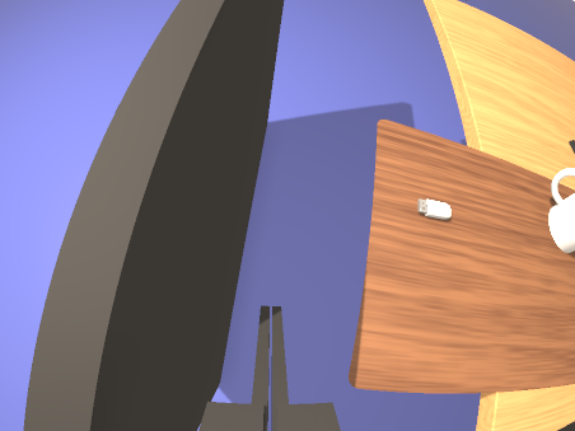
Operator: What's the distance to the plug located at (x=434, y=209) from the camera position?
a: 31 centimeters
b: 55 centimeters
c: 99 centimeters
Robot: a
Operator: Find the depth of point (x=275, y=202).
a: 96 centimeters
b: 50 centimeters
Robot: a
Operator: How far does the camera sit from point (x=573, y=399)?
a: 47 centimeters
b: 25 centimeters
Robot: b
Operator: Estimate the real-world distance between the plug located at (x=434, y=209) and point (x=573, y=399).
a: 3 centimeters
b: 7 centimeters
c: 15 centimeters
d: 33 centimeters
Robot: d
